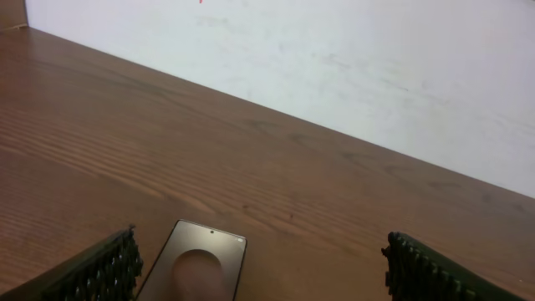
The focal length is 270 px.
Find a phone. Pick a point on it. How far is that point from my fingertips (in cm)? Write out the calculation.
Where the fingertips would meet: pixel (267, 247), depth: about 9.5 cm
Phone: pixel (201, 246), depth: about 26.4 cm
Forward = object depth - fingertip depth = 26.4 - 9.5 = 16.9 cm
Right of the fingertips: about -6.5 cm
Down from the fingertips: about 5.9 cm
Distance = sqrt(forward^2 + right^2 + down^2) = sqrt(16.9^2 + (-6.5)^2 + 5.9^2) = 19.0 cm
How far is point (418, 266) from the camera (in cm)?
7.6
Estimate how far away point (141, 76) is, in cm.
55.2
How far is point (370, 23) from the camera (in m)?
0.518
